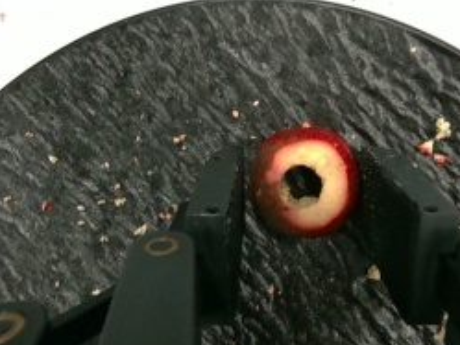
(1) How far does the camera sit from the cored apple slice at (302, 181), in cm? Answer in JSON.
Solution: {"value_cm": 8.8}
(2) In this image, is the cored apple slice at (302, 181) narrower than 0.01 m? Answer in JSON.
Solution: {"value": false}
